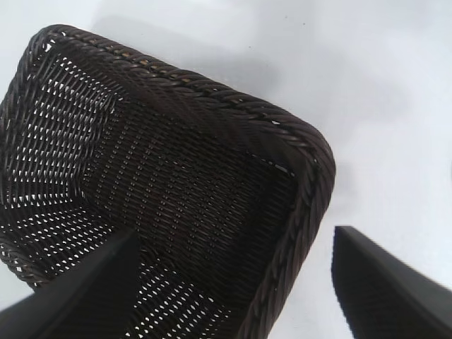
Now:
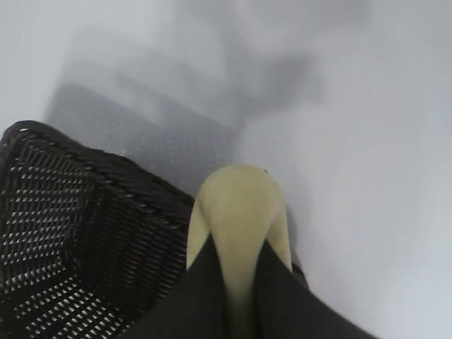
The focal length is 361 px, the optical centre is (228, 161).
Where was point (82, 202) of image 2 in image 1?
[95, 135]
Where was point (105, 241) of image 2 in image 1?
[113, 171]
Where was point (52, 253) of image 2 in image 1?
[61, 182]
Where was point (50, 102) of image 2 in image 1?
hidden
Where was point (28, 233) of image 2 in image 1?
[40, 153]
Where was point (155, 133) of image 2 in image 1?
hidden
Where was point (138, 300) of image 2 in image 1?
[141, 226]
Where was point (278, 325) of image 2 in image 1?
on the gripper
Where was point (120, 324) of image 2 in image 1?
hidden
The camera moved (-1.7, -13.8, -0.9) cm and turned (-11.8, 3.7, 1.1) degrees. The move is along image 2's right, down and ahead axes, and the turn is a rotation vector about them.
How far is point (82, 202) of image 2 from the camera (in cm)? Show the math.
Same point in image 1: (95, 135)
Lens distortion: small
With the camera's turn undone = (95, 135) rotated by (11.8, -3.7, -1.1) degrees = (61, 59)
Parallax in y = 59 − 202 = -143 px
Pixels from centre = 59 − 161 = -102 px
Depth = (focal length × move down − pixels from centre × move ahead) ÷ parallax = (361 × (-13.8) − (-102) × (-0.9)) ÷ (-143) = (-4981.8 − 91.8) ÷ (-143) = -5073.6 ÷ (-143) = 35.5 cm
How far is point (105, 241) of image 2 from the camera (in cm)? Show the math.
Same point in image 1: (113, 171)
Lens distortion: small
With the camera's turn undone = (113, 171) rotated by (11.8, -3.7, -1.1) degrees = (84, 98)
Parallax in y = 98 − 241 = -143 px
Pixels from centre = 98 − 161 = -63 px
Depth = (focal length × move down − pixels from centre × move ahead) ÷ parallax = (361 × (-13.8) − (-63) × (-0.9)) ÷ (-143) = (-4981.8 − 56.7) ÷ (-143) = -5038.5 ÷ (-143) = 35.2 cm
